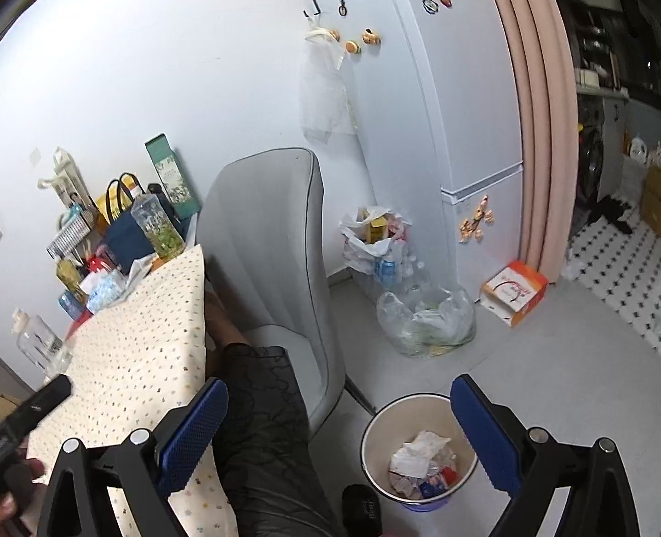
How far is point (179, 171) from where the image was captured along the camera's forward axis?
3.014 feet

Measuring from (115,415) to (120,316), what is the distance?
1.098 feet

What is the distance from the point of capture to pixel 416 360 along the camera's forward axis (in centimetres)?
104.4

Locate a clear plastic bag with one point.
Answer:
[425,322]

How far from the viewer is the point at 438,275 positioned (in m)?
1.114

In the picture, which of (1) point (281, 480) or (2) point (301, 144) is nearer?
(1) point (281, 480)

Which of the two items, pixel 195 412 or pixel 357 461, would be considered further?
pixel 357 461

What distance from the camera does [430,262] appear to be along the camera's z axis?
3.729 ft

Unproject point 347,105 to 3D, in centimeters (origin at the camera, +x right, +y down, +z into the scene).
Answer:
(6.0, -62.7, 95.5)

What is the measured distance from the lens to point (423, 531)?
0.536 m

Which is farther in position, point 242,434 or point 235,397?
point 235,397

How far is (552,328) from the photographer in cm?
90.5

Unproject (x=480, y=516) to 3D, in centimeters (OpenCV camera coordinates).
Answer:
(45.7, 73.3, 50.8)

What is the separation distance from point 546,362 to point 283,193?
1.085 meters

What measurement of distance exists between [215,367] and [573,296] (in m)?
1.501

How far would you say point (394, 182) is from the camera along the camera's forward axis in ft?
3.554

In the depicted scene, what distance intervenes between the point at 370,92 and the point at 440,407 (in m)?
0.998

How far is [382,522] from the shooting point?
23.61 inches
